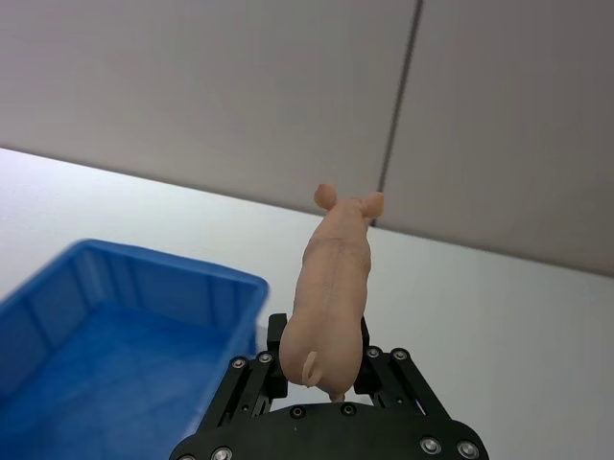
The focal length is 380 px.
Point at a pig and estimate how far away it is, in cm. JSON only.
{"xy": [336, 278], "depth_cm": 14.9}
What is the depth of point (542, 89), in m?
0.38
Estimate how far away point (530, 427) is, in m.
0.30
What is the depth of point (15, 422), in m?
0.27
